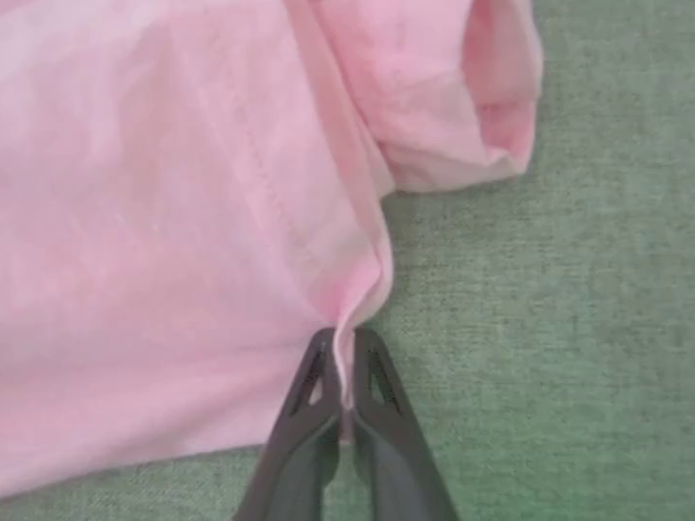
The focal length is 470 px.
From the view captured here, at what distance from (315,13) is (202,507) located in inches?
3.70

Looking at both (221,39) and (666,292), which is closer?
(221,39)

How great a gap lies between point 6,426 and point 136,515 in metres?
0.03

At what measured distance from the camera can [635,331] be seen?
0.319 ft

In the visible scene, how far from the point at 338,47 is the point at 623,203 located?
0.07m

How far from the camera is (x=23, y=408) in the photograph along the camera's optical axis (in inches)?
3.62

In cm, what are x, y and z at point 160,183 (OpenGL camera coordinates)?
(-3.2, 1.3, -8.2)

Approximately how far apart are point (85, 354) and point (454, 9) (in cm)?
8.8

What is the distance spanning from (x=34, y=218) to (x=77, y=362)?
0.03 metres

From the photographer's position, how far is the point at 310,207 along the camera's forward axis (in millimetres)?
80

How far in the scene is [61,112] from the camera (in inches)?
3.09

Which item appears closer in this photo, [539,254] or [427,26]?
[427,26]

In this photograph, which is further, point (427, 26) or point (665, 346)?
point (665, 346)

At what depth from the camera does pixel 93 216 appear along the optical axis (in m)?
0.08

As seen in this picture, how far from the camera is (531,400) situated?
0.09m

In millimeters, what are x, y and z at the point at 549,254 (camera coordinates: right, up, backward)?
(43, 1, -102)

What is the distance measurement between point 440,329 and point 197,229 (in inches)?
2.04

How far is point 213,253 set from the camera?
3.33 inches

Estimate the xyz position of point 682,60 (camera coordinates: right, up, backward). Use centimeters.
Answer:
(8.1, 4.8, -11.4)

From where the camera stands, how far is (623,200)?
0.343 feet

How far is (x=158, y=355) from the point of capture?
0.09 metres
